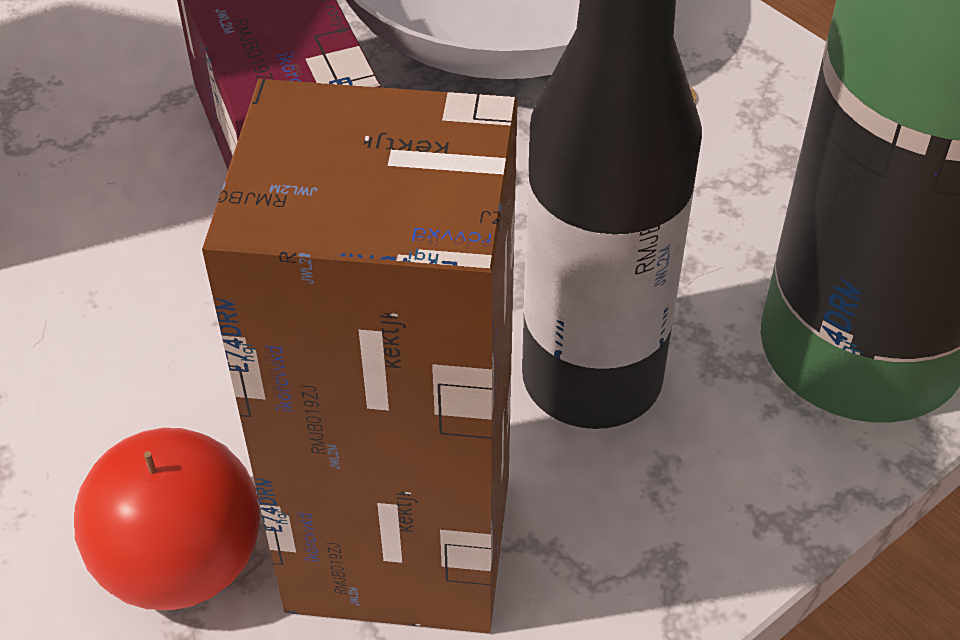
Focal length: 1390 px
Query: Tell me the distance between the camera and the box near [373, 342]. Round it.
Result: 0.39 m
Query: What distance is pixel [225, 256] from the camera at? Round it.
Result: 0.37 m
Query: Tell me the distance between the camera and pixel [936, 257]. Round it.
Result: 0.50 m
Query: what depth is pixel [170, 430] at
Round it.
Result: 0.50 m
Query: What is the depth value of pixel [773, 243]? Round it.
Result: 0.64 m
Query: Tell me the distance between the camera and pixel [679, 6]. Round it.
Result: 0.75 m
